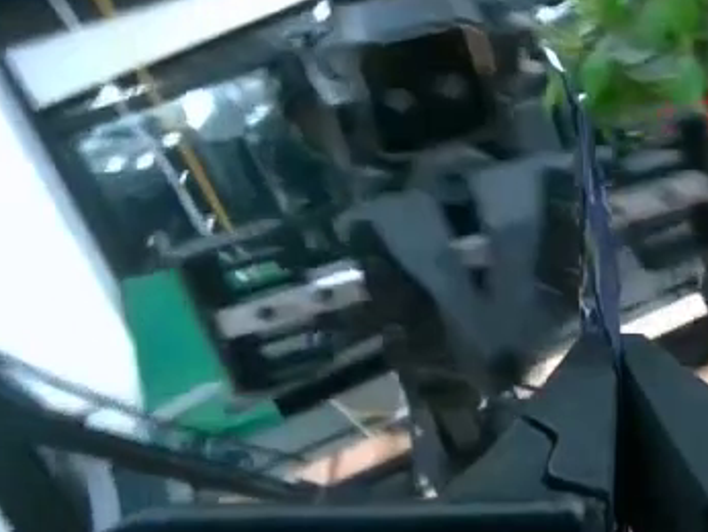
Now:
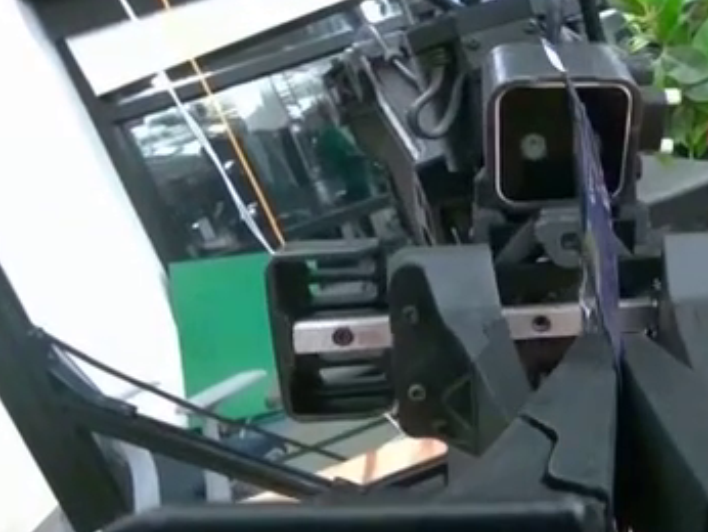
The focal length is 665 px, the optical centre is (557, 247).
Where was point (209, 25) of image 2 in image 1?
[156, 32]
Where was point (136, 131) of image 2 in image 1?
[83, 146]
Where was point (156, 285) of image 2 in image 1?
[109, 302]
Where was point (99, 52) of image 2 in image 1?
[39, 62]
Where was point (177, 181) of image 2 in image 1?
[130, 196]
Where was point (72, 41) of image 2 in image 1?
[10, 52]
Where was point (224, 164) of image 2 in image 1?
[179, 177]
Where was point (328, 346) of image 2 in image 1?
[255, 325]
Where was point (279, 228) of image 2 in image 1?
[237, 239]
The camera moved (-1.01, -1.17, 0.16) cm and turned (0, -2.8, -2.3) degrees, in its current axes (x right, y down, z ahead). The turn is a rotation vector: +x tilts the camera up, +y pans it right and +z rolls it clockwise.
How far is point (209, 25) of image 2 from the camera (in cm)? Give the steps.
Same point in image 1: (156, 32)
Lens distortion: small
Corrected for the turn = (156, 32) rotated by (0, 2.8, 2.3) degrees = (208, 23)
Parallax in y = 23 - 25 = -2 px, too small to triangulate
Depth by eye ~ 326.4 cm
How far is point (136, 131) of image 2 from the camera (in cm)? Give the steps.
Same point in image 1: (83, 146)
Lens distortion: small
Corrected for the turn = (83, 146) rotated by (0, 2.8, 2.3) degrees = (135, 132)
Parallax in x = 135 - 136 = -1 px, too small to triangulate
Depth by eye ~ 333.8 cm
